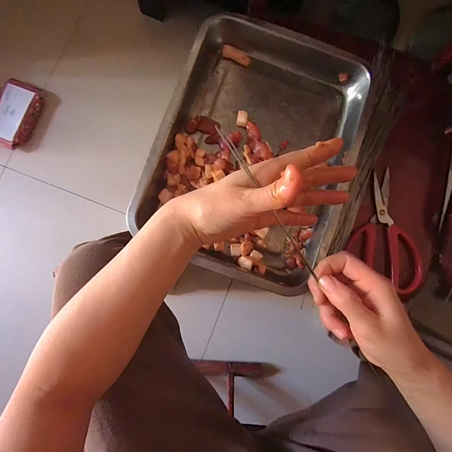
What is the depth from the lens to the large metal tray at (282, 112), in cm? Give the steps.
Edges: (306, 35), (214, 272)
Real size across the view ≈ 36.2 cm
Size in pixels = √((306 − 214)² + (272 − 35)²) = 254 px
Focal length ≈ 250 px
Distance = focal length × real size ÷ size in pixels = 250 × 36.2 ÷ 254 = 35.6 cm
